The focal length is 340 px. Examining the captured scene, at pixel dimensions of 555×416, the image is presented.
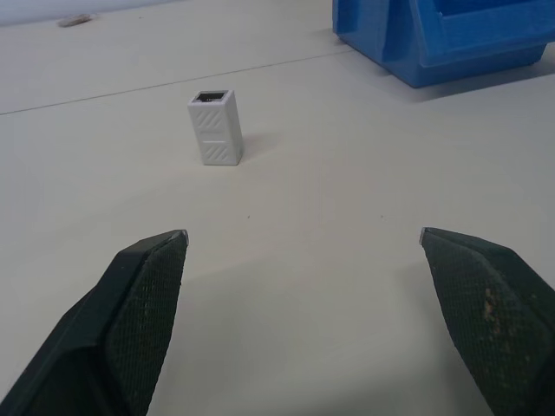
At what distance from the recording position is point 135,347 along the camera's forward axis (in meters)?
0.07

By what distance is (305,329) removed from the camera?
10.6cm

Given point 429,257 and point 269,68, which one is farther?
point 269,68

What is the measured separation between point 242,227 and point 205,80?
0.587ft

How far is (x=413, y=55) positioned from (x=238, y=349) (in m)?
0.21

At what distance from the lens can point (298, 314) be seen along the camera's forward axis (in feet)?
0.36

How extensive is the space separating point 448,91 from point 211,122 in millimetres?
159

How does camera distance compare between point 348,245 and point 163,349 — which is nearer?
point 163,349

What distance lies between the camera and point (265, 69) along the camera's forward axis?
0.28 meters

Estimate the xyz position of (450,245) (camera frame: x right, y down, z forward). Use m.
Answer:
(0.044, 0.009, 0.086)

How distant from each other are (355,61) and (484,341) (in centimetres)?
25.8

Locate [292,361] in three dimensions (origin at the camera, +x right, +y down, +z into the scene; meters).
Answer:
(0.004, 0.044, 0.099)

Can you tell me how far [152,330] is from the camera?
0.240ft

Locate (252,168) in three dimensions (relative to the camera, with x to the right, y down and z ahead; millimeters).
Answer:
(-13, -21, 177)

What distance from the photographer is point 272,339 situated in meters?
0.10

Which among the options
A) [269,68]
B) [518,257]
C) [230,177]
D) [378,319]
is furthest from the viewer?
[269,68]

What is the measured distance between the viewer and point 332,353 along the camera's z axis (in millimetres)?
101

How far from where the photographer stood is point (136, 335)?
0.217 ft

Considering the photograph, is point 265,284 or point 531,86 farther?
point 531,86

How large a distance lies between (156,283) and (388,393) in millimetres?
67

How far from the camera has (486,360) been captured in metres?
0.07

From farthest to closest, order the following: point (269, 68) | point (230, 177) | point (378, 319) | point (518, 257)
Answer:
point (269, 68) > point (230, 177) > point (378, 319) > point (518, 257)

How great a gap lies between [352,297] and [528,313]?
0.190 ft
